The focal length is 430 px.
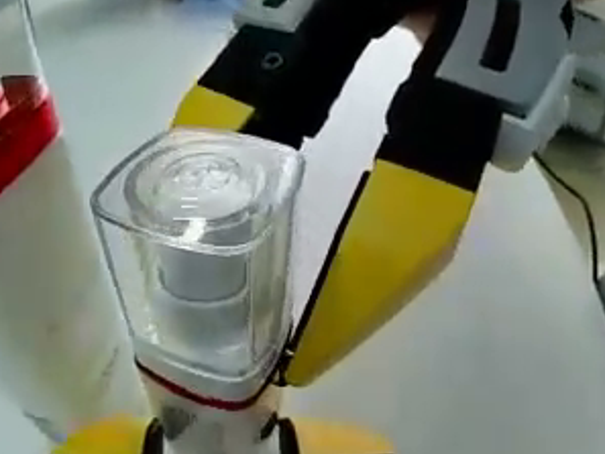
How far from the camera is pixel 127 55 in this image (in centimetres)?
45.9

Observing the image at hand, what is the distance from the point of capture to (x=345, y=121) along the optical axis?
348 millimetres

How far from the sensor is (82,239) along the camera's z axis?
0.282 ft

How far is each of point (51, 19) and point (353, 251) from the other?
85.7 cm

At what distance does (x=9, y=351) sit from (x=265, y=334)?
0.196ft

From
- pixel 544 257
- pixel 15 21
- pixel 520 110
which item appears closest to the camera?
pixel 15 21

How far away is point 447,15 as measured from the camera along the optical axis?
0.091 meters

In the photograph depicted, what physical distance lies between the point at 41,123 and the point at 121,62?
43.7 centimetres

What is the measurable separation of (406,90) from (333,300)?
45 mm

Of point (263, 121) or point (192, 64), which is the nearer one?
point (263, 121)

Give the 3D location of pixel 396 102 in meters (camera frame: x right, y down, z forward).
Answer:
(0.020, -0.025, 0.086)

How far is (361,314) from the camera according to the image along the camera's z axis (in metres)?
0.079

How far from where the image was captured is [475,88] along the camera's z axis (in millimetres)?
83

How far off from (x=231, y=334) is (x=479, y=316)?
0.176 meters

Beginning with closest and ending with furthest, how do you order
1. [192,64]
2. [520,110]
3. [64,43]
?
[520,110] → [192,64] → [64,43]

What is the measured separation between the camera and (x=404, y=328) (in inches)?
7.69

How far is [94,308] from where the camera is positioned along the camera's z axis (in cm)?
9.4

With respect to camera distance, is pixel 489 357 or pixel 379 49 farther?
pixel 379 49

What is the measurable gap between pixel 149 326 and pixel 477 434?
0.152 metres

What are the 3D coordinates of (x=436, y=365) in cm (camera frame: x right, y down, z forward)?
(6.3, 6.0, 18.1)

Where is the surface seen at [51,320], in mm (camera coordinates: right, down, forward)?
(-53, 20, 79)

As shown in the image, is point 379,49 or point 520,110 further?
point 379,49

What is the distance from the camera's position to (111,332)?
10.7 centimetres
